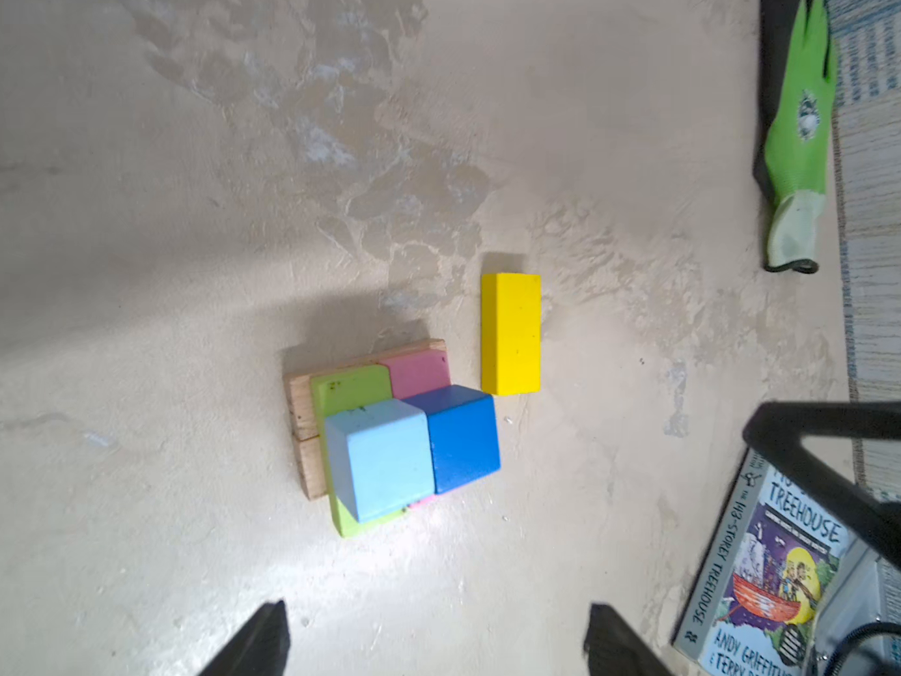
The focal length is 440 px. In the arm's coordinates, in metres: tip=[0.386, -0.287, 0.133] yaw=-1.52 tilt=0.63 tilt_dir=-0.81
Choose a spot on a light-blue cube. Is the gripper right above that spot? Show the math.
Light-blue cube: pixel (377, 435)
Where the gripper would land: (341, 485)
Offset right in the picture ≈ 0.011 m
Offset up in the picture ≈ 0.016 m
Picture right, in the arm's axes = (cos(yaw), sin(yaw)) = (cos(-1.52), sin(-1.52)) = (0.051, -0.999)
Picture up, in the arm's axes = (-sin(yaw), cos(yaw)) = (0.999, 0.051)
Move = offset right × picture right + offset up × picture up = 0.011 × (0.051, -0.999) + 0.016 × (0.999, 0.051) = (0.017, -0.010) m
New position = tip + move = (0.386, -0.287) + (0.017, -0.010) = (0.403, -0.297) m
Length of the move = √(0.017² + (-0.010)²) = 0.01972 m
Lined up (within 0.02 m)? 0.01972 < 0.02, so yes
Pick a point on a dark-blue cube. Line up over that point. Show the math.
Dark-blue cube: pixel (459, 410)
Where the gripper would land: (341, 485)
Offset right in the picture ≈ 0.043 m
Offset up in the picture ≈ 0.021 m
Picture right, in the arm's axes = (cos(yaw), sin(yaw)) = (cos(-1.52), sin(-1.52)) = (0.051, -0.999)
Picture up, in the arm's axes = (-sin(yaw), cos(yaw)) = (0.999, 0.051)
Move = offset right × picture right + offset up × picture up = 0.043 × (0.051, -0.999) + 0.021 × (0.999, 0.051) = (0.023, -0.042) m
New position = tip + move = (0.386, -0.287) + (0.023, -0.042) = (0.409, -0.329) m
Length of the move = √(0.023² + (-0.042)²) = 0.048 m
Lined up already (within 0.02 m)? 0.048 ≥ 0.02, so no
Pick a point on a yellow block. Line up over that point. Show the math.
Yellow block: pixel (508, 291)
Where the gripper would land: (341, 485)
Offset right in the picture ≈ 0.102 m
Offset up in the picture ≈ 0.065 m
Picture right, in the arm's axes = (cos(yaw), sin(yaw)) = (cos(-1.52), sin(-1.52)) = (0.051, -0.999)
Picture up, in the arm's axes = (-sin(yaw), cos(yaw)) = (0.999, 0.051)
Move = offset right × picture right + offset up × picture up = 0.102 × (0.051, -0.999) + 0.065 × (0.999, 0.051) = (0.070, -0.099) m
New position = tip + move = (0.386, -0.287) + (0.070, -0.099) = (0.456, -0.386) m
Length of the move = √(0.070² + (-0.099)²) = 0.121 m
Lined up already (within 0.02 m)? 0.121 ≥ 0.02, so no
